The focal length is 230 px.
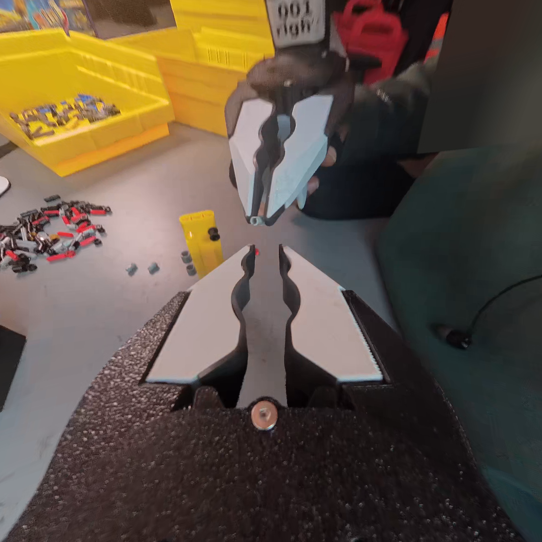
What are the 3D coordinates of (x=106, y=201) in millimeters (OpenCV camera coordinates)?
(-215, -91, 298)

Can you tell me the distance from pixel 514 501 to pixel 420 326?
102 millimetres

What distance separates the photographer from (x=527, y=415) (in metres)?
0.128

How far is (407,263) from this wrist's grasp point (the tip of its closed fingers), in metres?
0.143

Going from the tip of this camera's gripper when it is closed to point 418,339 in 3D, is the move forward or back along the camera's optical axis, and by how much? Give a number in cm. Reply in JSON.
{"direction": "forward", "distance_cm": 3.4}

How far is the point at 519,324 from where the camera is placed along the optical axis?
138 millimetres

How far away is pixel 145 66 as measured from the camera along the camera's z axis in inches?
13.97

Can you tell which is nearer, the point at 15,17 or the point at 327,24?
the point at 327,24

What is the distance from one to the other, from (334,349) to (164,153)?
42.4 cm

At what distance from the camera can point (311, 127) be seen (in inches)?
5.57

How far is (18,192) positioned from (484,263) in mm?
512

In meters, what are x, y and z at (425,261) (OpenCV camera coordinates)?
(0.136, -0.009, 0.200)

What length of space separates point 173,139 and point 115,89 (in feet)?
0.524

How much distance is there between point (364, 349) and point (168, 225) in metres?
0.268

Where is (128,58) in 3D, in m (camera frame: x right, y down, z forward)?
(-0.230, -0.342, 0.366)

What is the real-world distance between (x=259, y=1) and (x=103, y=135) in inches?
19.52

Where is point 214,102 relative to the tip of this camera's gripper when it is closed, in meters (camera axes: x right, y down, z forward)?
(-0.093, -0.263, 0.223)

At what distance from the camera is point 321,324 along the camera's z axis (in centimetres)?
8.1

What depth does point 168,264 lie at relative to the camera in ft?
0.791

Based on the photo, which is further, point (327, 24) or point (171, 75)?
point (171, 75)

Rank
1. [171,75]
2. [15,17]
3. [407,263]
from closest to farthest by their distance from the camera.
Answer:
[407,263] < [171,75] < [15,17]

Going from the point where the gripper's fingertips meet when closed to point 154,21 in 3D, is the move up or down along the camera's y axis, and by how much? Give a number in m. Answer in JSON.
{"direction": "up", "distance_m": 0.861}

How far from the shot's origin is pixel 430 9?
0.819 meters

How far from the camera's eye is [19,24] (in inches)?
15.87

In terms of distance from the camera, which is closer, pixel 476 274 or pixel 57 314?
pixel 476 274

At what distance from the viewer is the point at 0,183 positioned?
304 millimetres

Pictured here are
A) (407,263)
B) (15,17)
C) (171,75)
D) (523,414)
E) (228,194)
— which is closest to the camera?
(523,414)
